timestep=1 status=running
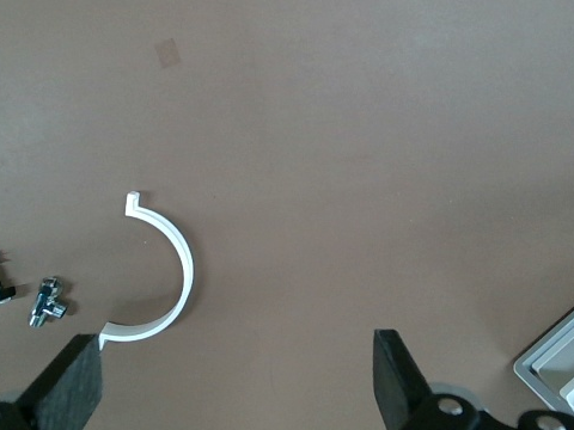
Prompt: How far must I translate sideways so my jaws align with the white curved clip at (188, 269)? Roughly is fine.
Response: 8 centimeters left.

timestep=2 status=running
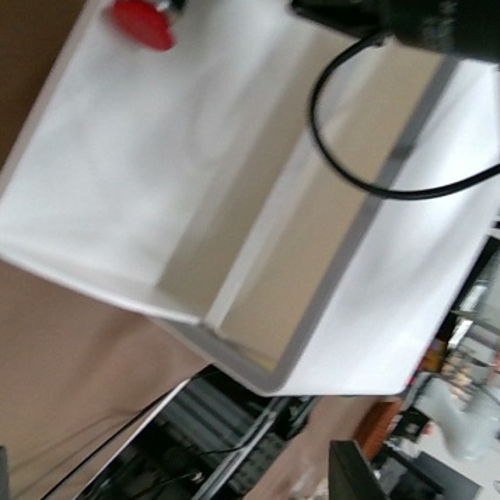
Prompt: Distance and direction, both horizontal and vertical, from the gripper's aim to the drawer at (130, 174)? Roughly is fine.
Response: 4 centimeters left / 9 centimeters up.

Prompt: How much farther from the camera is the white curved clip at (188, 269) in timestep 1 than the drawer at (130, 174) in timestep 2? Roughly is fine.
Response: 18 centimeters.

